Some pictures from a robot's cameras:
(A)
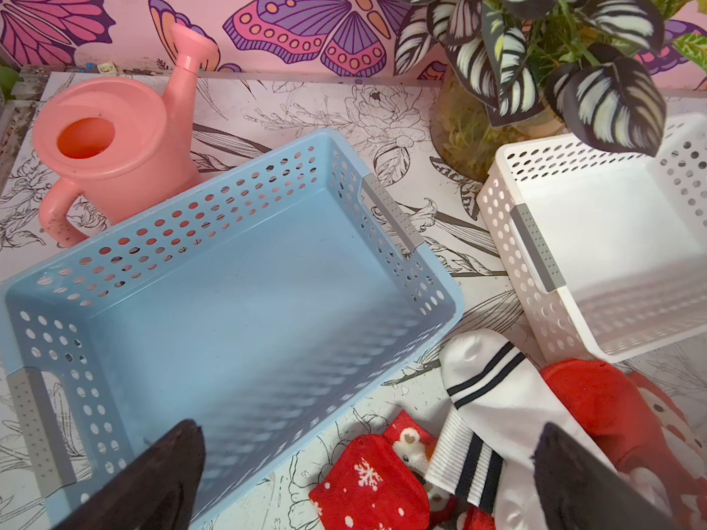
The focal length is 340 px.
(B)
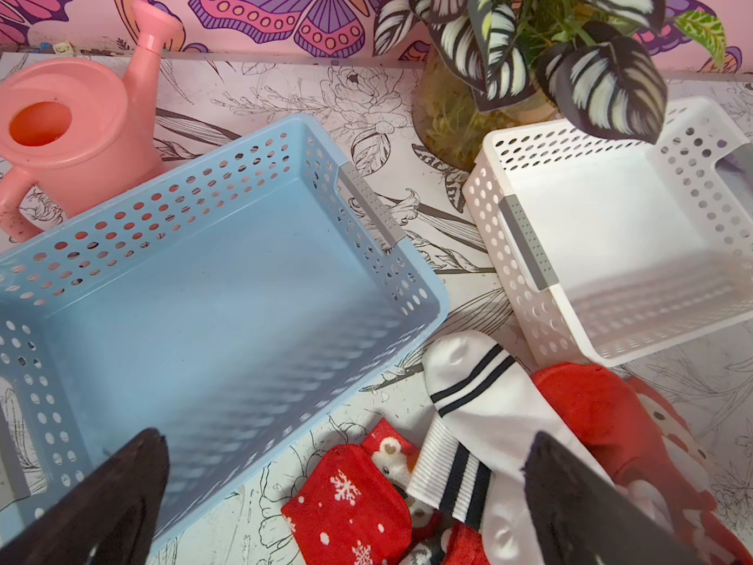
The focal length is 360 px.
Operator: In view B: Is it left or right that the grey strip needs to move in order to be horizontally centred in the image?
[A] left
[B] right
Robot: A
